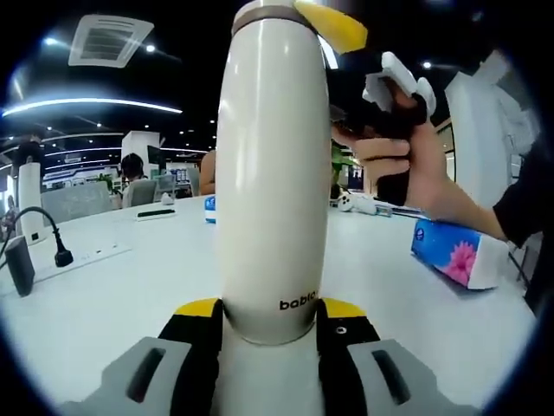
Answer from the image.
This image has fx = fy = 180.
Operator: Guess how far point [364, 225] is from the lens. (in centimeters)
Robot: Estimated at 38.9 cm.
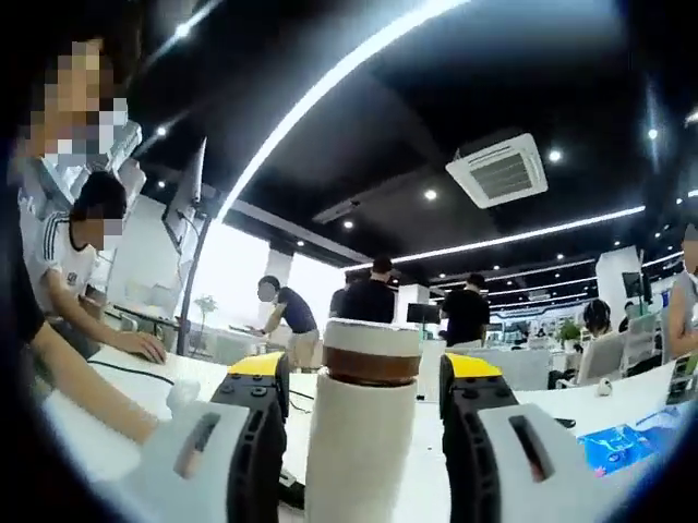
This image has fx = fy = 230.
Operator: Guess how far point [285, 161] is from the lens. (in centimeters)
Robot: Estimated at 270.4 cm.
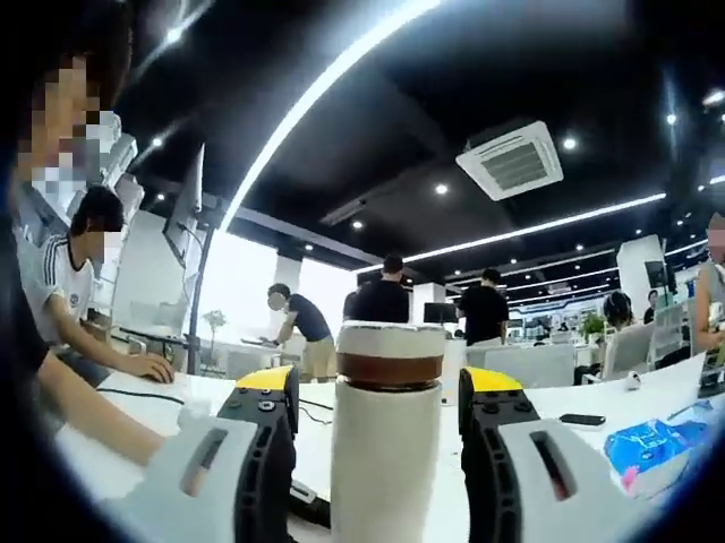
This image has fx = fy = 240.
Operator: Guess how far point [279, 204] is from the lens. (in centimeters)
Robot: Estimated at 349.7 cm.
